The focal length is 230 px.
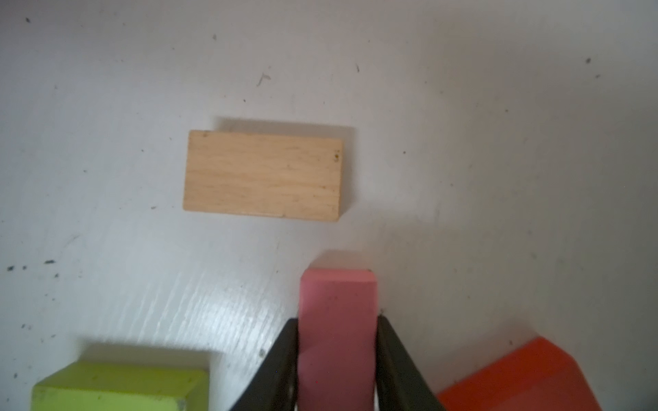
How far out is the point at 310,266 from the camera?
0.103 metres

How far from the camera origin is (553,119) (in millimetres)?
103

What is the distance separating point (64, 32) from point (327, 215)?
0.465 ft

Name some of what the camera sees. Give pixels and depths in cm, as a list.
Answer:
- pink block [338,320]: 8.4 cm

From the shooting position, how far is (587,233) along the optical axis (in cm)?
10.1

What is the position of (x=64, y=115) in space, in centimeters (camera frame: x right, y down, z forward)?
(-11.8, -3.6, 10.1)

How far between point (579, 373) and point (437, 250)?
0.064 metres

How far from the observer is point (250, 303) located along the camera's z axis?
102mm

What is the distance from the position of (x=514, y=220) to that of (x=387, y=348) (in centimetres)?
7.7

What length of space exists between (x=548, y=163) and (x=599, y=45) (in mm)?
57

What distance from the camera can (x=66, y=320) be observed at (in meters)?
0.099

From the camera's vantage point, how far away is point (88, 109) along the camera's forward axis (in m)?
0.101

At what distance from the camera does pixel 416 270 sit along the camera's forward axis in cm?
10.2

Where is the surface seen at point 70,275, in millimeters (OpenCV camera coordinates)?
(-113, 29, 99)

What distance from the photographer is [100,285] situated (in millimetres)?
99
